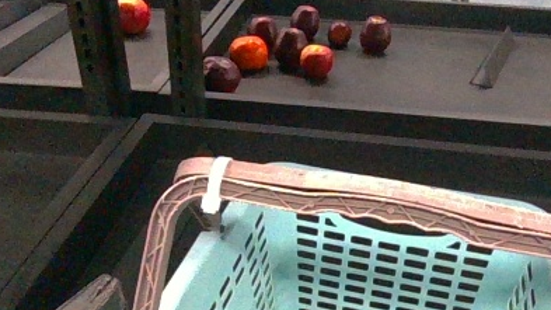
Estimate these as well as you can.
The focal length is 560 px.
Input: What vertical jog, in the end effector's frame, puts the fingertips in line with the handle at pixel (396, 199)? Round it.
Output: down 4in
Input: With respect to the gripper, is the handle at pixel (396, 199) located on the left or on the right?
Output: right
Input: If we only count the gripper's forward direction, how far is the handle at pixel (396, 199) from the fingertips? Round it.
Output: about 7in
